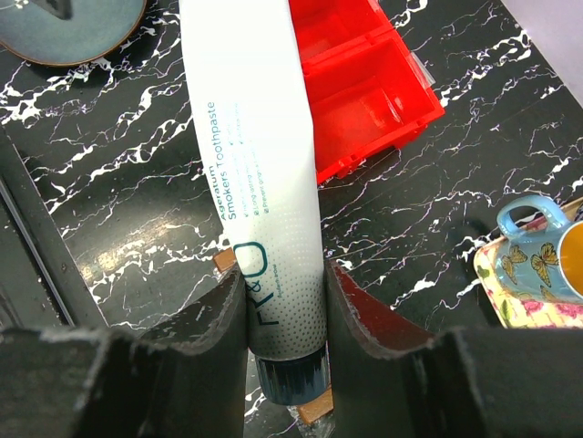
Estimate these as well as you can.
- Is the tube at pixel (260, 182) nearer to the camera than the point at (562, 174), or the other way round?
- the tube at pixel (260, 182)
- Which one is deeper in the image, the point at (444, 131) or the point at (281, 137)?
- the point at (444, 131)
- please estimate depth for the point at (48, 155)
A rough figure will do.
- about 457 mm
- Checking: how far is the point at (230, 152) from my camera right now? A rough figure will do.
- about 110 mm
